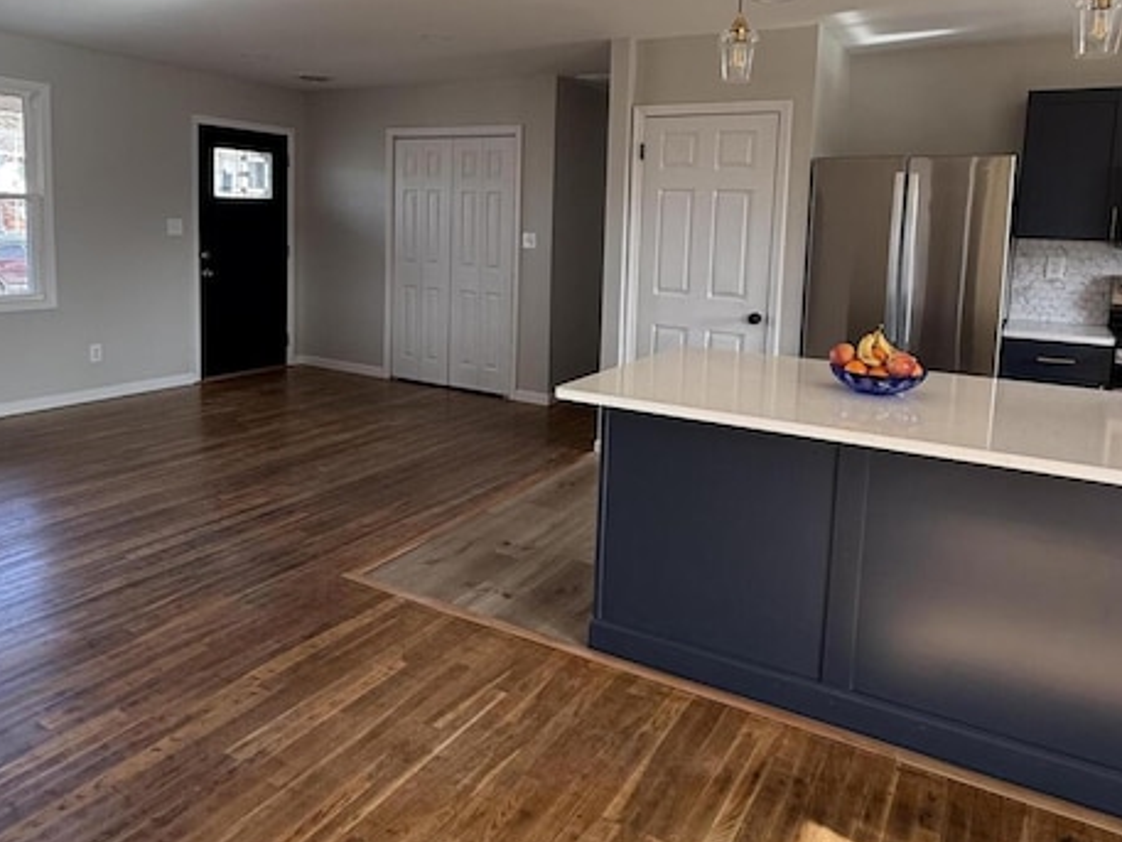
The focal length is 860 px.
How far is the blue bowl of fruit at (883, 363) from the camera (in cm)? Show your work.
Endpoints: (829, 364), (923, 364)
Actual size ≈ 28.3 cm
Size in pixels = 923 − 829 = 94 px
Distance from the camera = focal length × actual size / size in pixels = 860 × 28.3 / 94 = 258.9 cm
